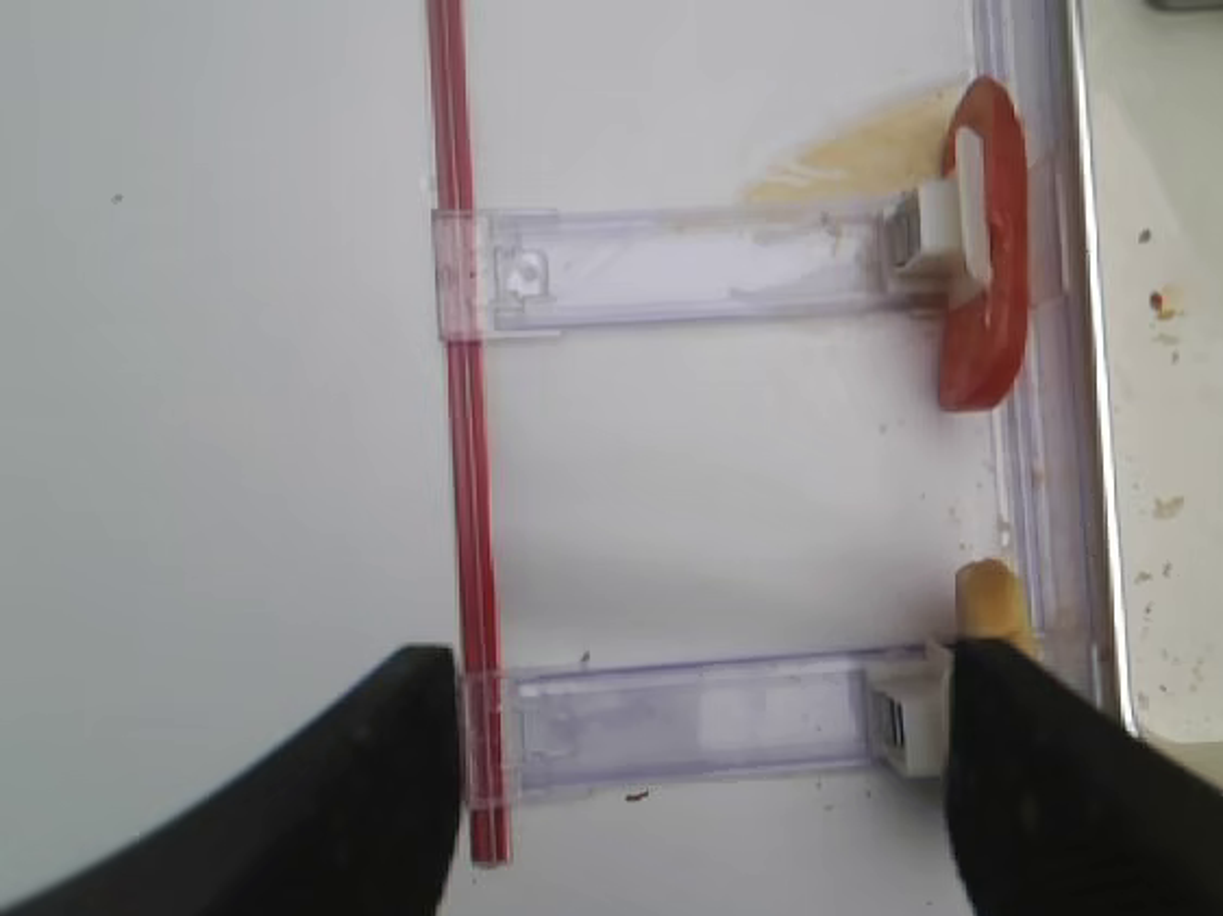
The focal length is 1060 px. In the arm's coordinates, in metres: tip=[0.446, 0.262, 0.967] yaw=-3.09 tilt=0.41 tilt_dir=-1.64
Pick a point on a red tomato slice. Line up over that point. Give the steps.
Red tomato slice: at (984, 331)
Going straight down, the gripper lands at: (660, 589)
Gap right in the image ≈ 0.085 m
Gap up in the image ≈ 0.070 m
Image right, in the arm's axes = (cos(yaw), sin(yaw)) = (cos(-3.09), sin(-3.09)) = (-0.999, -0.052)
Image up, in the arm's axes = (-sin(yaw), cos(yaw)) = (0.052, -0.999)
Move = gap right · image right + gap up · image up = 0.085 · (-0.999, -0.052) + 0.070 · (0.052, -0.999) = (-0.081, -0.074) m
Goal = tip + move = (0.446, 0.262) + (-0.081, -0.074) = (0.365, 0.188) m
Distance to move = √((-0.081)² + (-0.074)²) = 0.110 m
Lined up before moving (within 0.02 m)? 0.110 ≥ 0.02, so no
